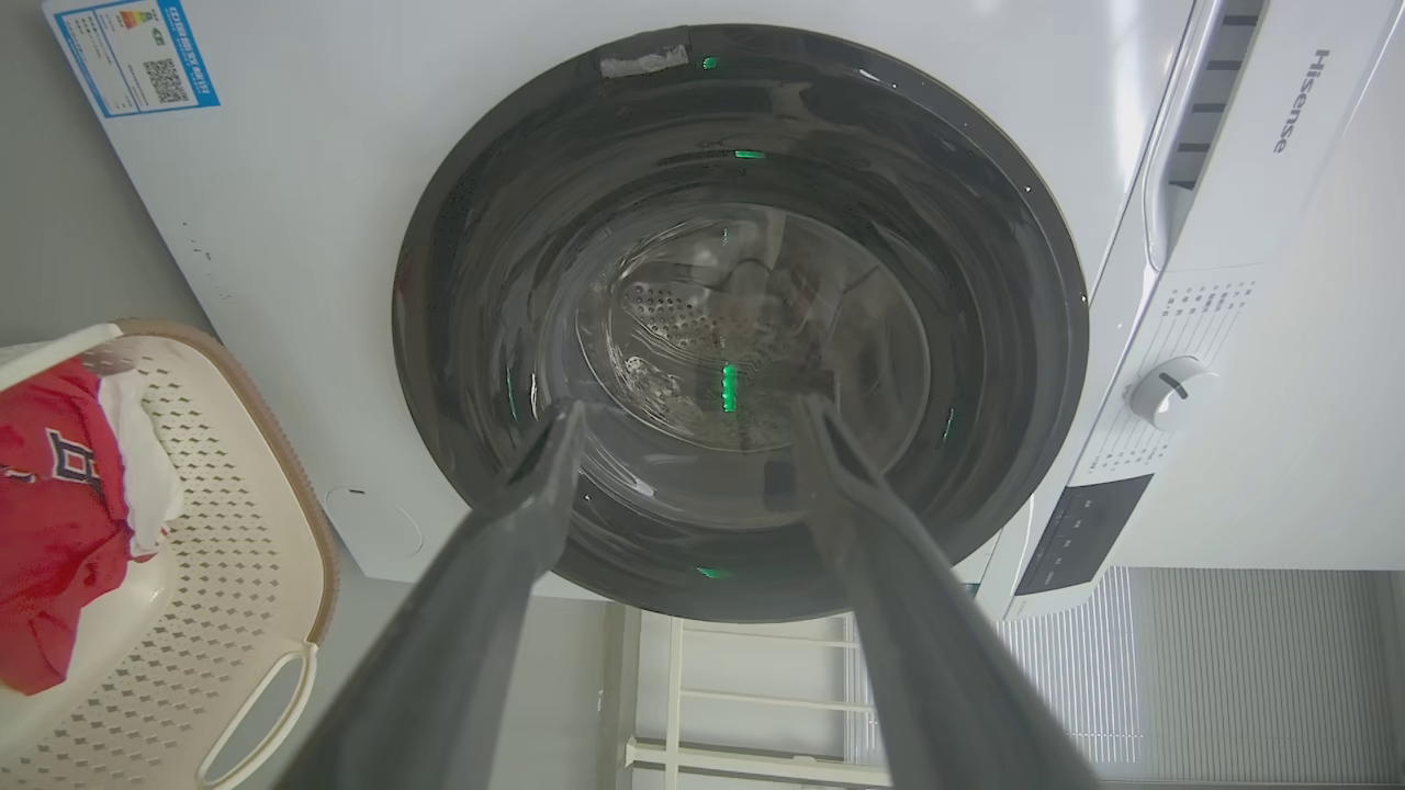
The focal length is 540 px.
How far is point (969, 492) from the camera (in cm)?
43.0
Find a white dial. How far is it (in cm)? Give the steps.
Position in the image: (1172, 393)
Opposite edges: (1146, 420), (1202, 364)
Apparent size = √((1202 − 1146)² + (420 − 364)²) = 79 px
Actual size ≈ 5.9 cm
Distance = focal length × actual size / apparent size = 540 × 5.9 / 79 = 40.3 cm
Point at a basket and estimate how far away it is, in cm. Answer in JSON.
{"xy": [216, 612], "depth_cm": 44.2}
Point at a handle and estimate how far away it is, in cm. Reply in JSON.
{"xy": [304, 651], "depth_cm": 43.1}
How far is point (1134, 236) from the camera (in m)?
0.365
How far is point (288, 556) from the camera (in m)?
0.445
